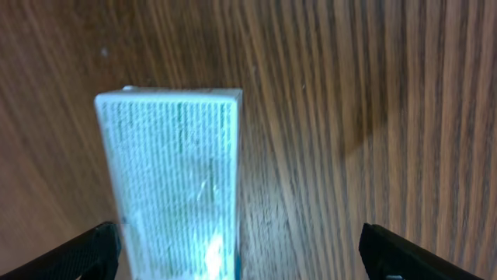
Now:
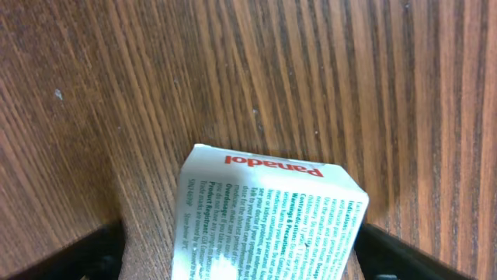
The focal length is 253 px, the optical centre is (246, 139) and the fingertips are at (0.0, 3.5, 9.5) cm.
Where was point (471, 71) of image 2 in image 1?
[433, 38]
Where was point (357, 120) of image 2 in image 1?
[337, 78]
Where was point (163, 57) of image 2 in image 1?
[183, 23]
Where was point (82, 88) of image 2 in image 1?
[122, 47]
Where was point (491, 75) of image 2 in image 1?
[450, 42]
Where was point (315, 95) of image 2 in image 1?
[303, 55]
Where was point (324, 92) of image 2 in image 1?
[310, 54]
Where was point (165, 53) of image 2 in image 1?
[184, 20]
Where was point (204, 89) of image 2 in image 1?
[215, 50]
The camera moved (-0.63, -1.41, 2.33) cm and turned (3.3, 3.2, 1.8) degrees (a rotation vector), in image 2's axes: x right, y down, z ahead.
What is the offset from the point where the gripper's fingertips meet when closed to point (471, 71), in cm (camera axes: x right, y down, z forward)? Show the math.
Match in image 1: (433, 38)
Lens distortion: small
Without the rotation = (433, 38) rotated by (-3.3, -3.2, -1.8) degrees = (406, 53)
Disparity in x = 406 - 471 = -65 px
Pixels from centre = 406 - 246 = 160 px
Depth = (focal length × move right - pixels from centre × move ahead) / disparity = (253 × (-0.63) - 160 × 2.33) / (-65) = (-159.39 - 372.8) / (-65) = -532.19 / (-65) = 8.2 cm
Right of the camera = (x - centre x) × depth / focal length = (471 - 246) × 8.2 / 253 = 7.3 cm
Down from the camera = (y - centre y) × depth / focal length = (71 - 139) × 8.2 / 253 = -2.2 cm
Offset = (right, down, depth) - fingertips = (7.3, -2.2, 8.2) - (0.0, 3.5, 9.5) = (7.3, -5.7, -1.3) cm
Between the fingers? no
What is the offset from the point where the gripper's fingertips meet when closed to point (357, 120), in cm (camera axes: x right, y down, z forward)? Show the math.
Match in image 1: (337, 78)
Lens distortion: small
Without the rotation = (337, 78) rotated by (-3.3, -3.2, -1.8) degrees = (319, 92)
Disparity in x = 319 - 357 = -38 px
Pixels from centre = 319 - 246 = 73 px
Depth = (focal length × move right - pixels from centre × move ahead) / disparity = (253 × (-0.63) - 73 × 2.33) / (-38) = (-159.39 - 170.09) / (-38) = -329.48 / (-38) = 8.7 cm
Right of the camera = (x - centre x) × depth / focal length = (357 - 246) × 8.7 / 253 = 3.8 cm
Down from the camera = (y - centre y) × depth / focal length = (120 - 139) × 8.7 / 253 = -0.7 cm
Offset = (right, down, depth) - fingertips = (3.8, -0.7, 8.7) - (0.0, 3.5, 9.5) = (3.8, -4.2, -0.8) cm
Between the fingers? no
